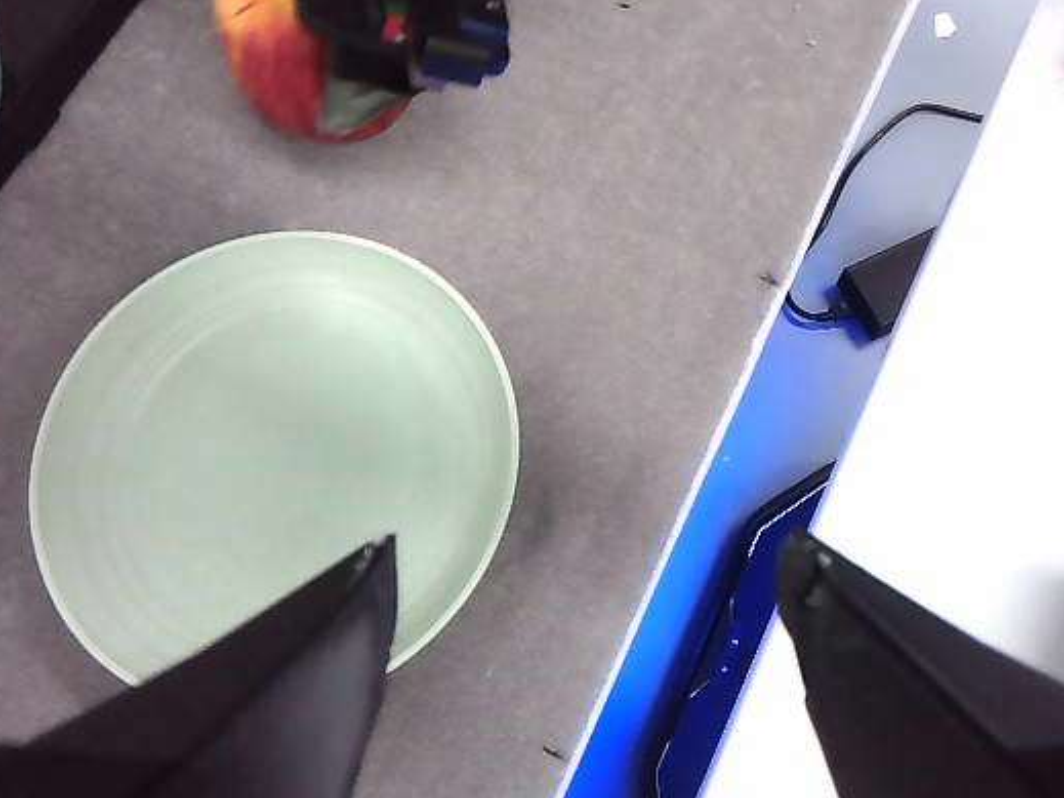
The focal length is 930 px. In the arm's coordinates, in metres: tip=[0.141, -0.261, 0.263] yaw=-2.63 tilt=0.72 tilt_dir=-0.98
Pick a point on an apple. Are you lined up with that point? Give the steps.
Apple: at (292, 35)
Spot straight below the gripper: (659, 699)
Offset right in the picture ≈ -0.132 m
Offset up in the picture ≈ 0.241 m
Picture right, in the arm's axes = (cos(yaw), sin(yaw)) = (cos(-2.63), sin(-2.63)) = (-0.872, -0.490)
Picture up, in the arm's axes = (-sin(yaw), cos(yaw)) = (0.490, -0.872)
Move = offset right × picture right + offset up × picture up = -0.132 × (-0.872, -0.490) + 0.241 × (0.490, -0.872) = (0.233, -0.145) m
New position = tip + move = (0.141, -0.261) + (0.233, -0.145) = (0.374, -0.406) m
Distance to move = √(0.233² + (-0.145)²) = 0.274 m
Lined up (within 0.02 m)? 0.274 ≥ 0.02, so no
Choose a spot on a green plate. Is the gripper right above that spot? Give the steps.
Green plate: at (271, 446)
Spot straight below the gripper: (659, 699)
Offset right in the picture ≈ -0.157 m
Offset up in the picture ≈ 0.092 m
Picture right, in the arm's axes = (cos(yaw), sin(yaw)) = (cos(-2.63), sin(-2.63)) = (-0.872, -0.490)
Picture up, in the arm's axes = (-sin(yaw), cos(yaw)) = (0.490, -0.872)
Move = offset right × picture right + offset up × picture up = -0.157 × (-0.872, -0.490) + 0.092 × (0.490, -0.872) = (0.182, -0.003) m
New position = tip + move = (0.141, -0.261) + (0.182, -0.003) = (0.323, -0.264) m
Distance to move = √(0.182² + (-0.003)²) = 0.182 m
Lined up (within 0.02 m)? 0.182 ≥ 0.02, so no
